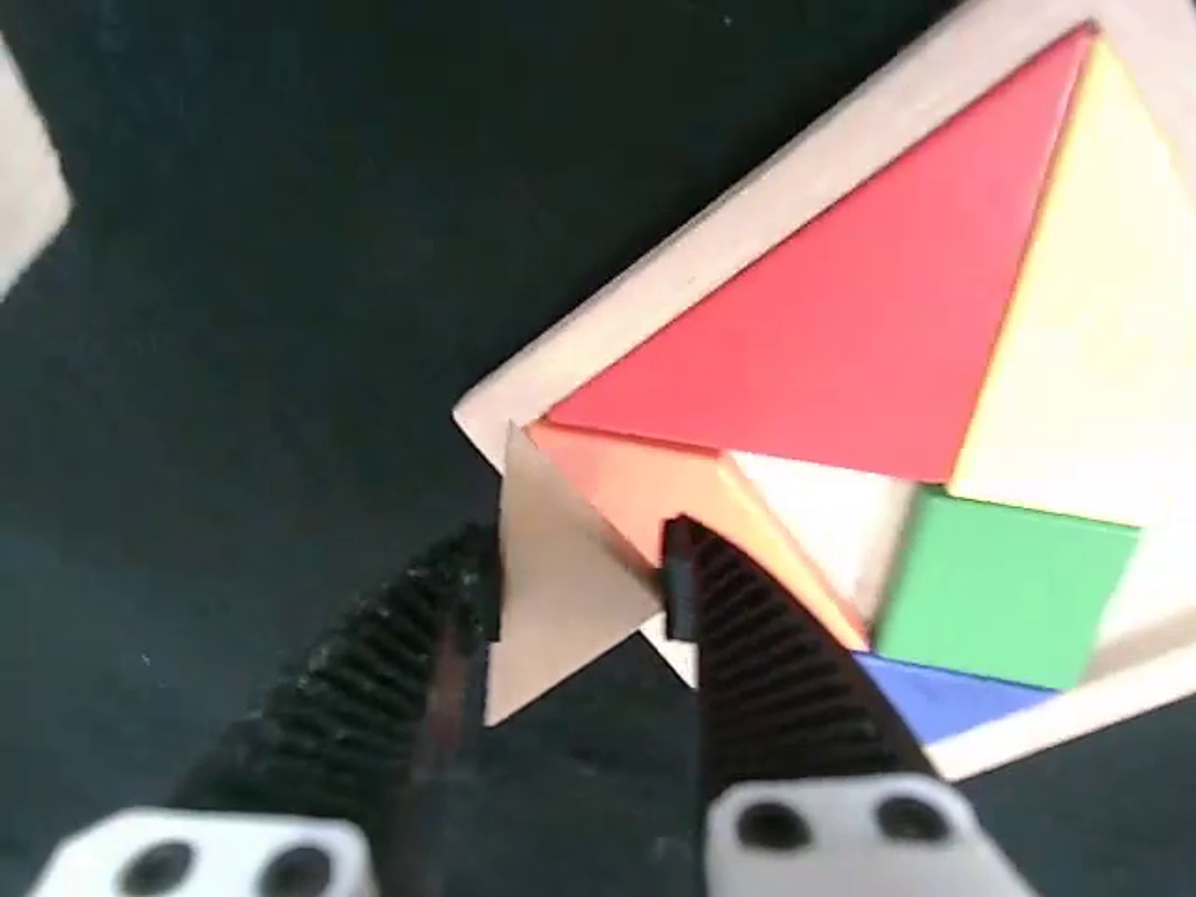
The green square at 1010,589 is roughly 3.6 cm across.
